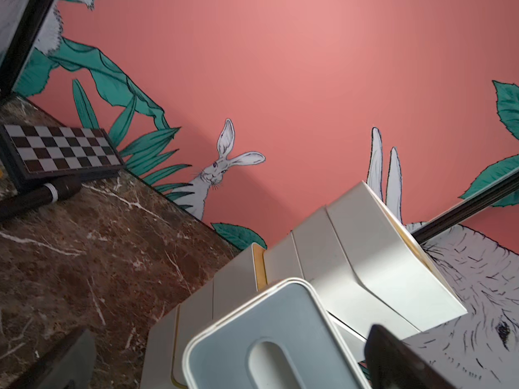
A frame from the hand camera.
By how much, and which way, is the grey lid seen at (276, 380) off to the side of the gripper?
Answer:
right by 4.0 cm
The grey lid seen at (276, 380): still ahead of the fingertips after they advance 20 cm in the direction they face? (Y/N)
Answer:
N
